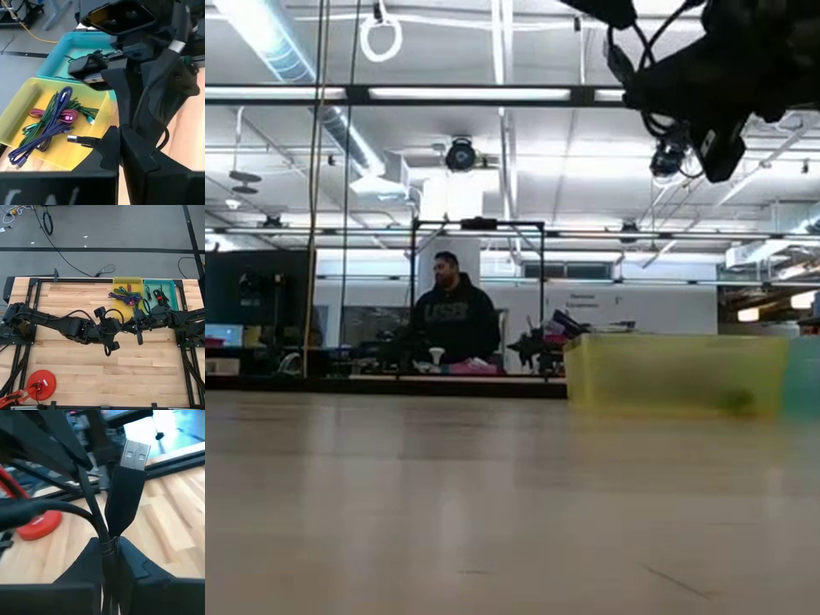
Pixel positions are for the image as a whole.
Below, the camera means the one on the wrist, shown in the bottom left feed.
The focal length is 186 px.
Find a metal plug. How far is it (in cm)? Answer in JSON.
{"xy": [135, 451], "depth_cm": 10.0}
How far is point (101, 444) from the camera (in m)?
0.532
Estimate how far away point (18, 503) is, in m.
0.071
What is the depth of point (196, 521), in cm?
39.3
